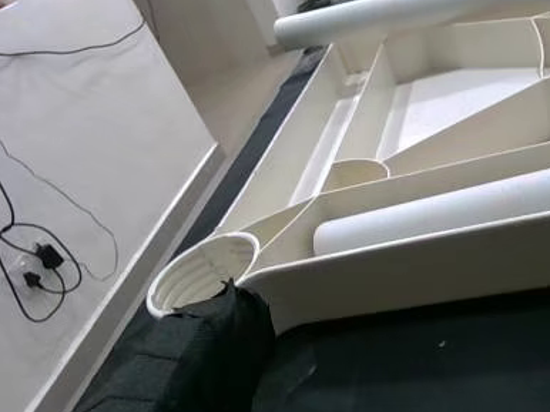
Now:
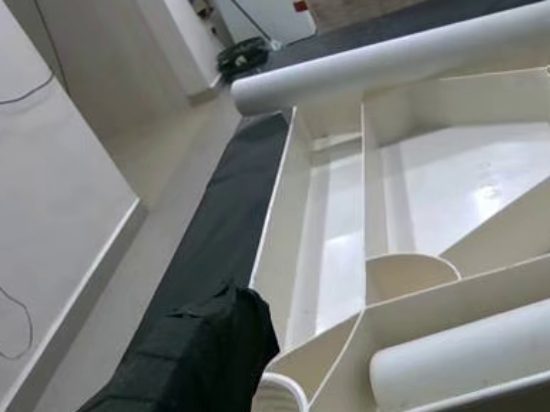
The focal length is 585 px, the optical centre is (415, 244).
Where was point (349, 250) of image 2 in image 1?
hidden
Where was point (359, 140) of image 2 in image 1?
[380, 78]
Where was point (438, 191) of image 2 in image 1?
[433, 122]
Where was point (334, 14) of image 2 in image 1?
out of view
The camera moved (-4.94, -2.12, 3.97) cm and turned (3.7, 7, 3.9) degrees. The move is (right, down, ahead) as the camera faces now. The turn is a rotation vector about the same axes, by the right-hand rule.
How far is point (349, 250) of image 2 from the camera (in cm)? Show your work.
Match in image 1: hidden, so can't triangulate
Depth ≈ 29.6 cm
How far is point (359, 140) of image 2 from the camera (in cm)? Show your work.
Match in image 1: (380, 78)
Lens distortion: small
With the camera's turn undone = (380, 78) rotated by (-3.7, -7, -3.9) degrees = (299, 121)
Shift in x = 299 − 359 = -60 px
Pixels from centre = 299 − 415 = -116 px
Depth = (focal length × move right − pixels from centre × move ahead) / shift = (585 × (-4.94) − (-116) × 3.97) / (-60) = (-2889.9 − (-460.52)) / (-60) = -2429.38 / (-60) = 40.5 cm
